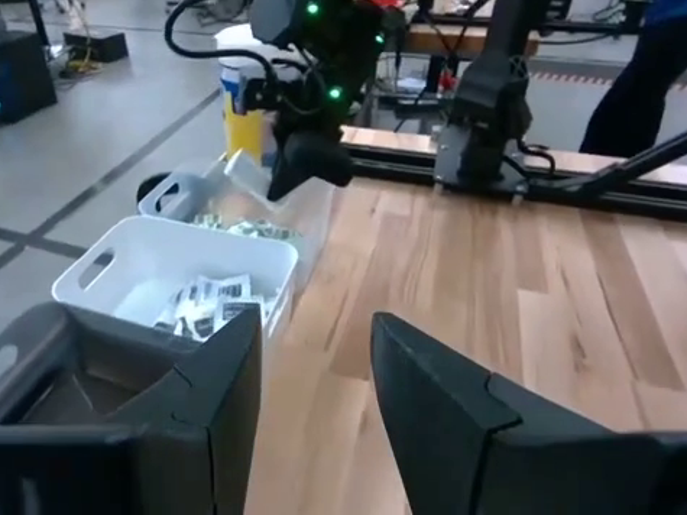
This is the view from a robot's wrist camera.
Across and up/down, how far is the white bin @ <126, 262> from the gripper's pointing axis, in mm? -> 175 mm left, 118 mm down.
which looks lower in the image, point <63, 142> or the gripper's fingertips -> The gripper's fingertips.
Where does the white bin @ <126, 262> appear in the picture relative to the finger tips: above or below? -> Above.
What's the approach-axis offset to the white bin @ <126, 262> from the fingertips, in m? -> 0.368 m.
